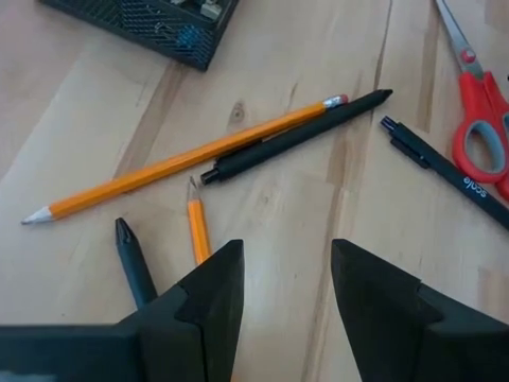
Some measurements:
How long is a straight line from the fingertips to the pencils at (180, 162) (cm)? 8.8
